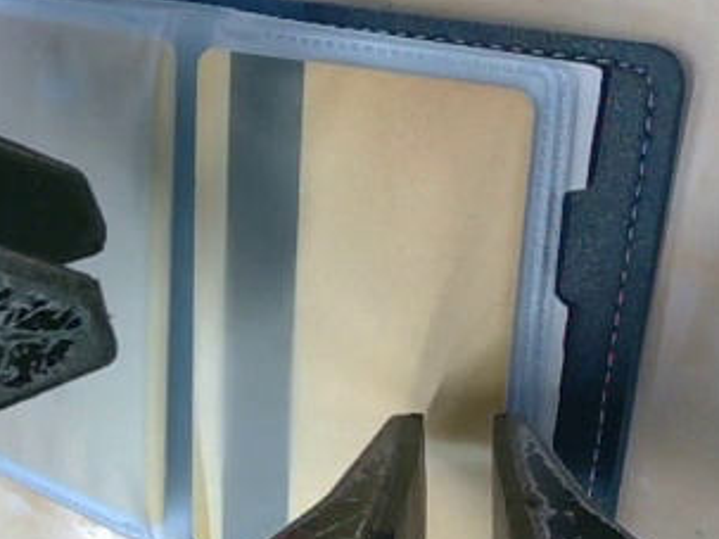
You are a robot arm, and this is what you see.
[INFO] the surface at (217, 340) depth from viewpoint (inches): 7.1
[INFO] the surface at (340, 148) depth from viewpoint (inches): 6.3
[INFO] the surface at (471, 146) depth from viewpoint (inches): 5.8
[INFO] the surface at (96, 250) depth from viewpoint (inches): 6.6
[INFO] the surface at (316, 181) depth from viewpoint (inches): 6.4
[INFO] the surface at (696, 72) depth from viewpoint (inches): 5.0
